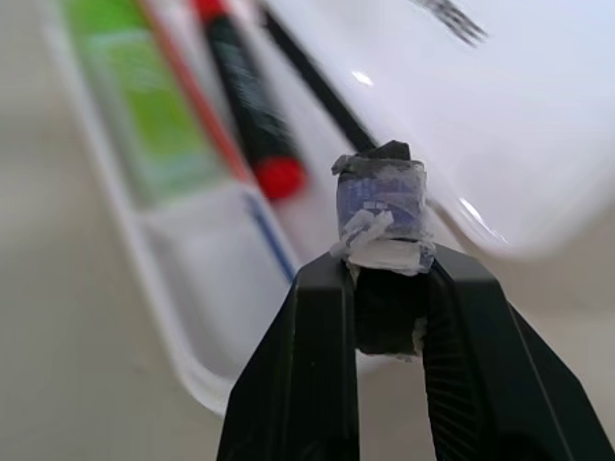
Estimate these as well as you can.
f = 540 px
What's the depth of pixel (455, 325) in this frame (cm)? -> 6.9 centimeters
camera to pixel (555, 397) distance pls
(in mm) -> 61 millimeters
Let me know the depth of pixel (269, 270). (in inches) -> 7.1 inches
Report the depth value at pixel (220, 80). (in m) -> 0.207 meters
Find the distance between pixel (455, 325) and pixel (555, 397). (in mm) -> 14 millimeters
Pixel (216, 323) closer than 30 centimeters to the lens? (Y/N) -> Y
